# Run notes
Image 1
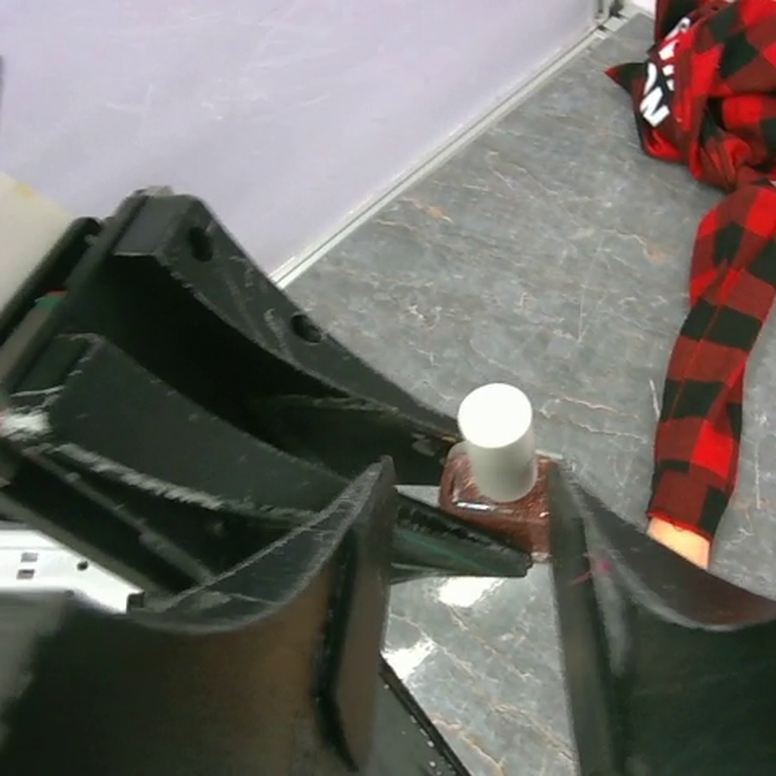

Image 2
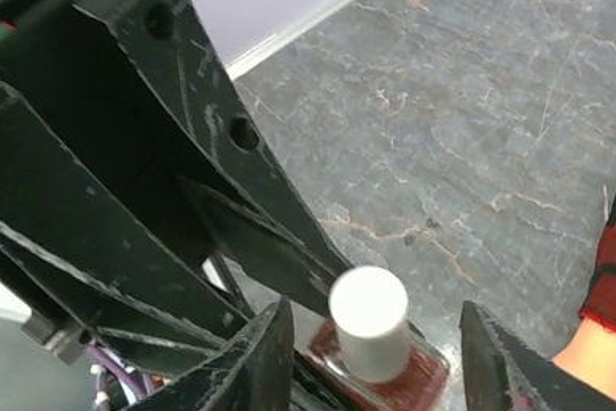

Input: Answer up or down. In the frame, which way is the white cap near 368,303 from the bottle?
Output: Up
